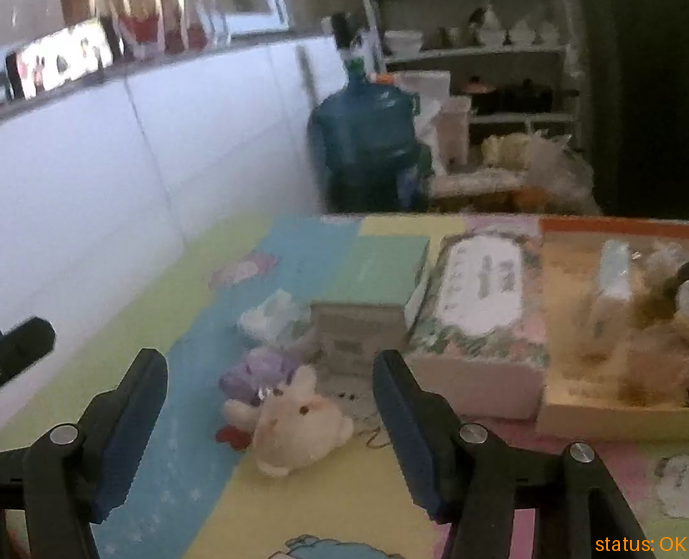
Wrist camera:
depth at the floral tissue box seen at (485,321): 0.216 m
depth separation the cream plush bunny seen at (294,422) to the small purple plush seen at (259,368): 0.039 m
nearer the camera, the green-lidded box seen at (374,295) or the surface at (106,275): The green-lidded box seen at (374,295)
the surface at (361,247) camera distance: 0.296 m
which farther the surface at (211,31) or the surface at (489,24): The surface at (489,24)
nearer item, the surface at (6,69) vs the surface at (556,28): The surface at (6,69)
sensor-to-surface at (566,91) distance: 1.559 m
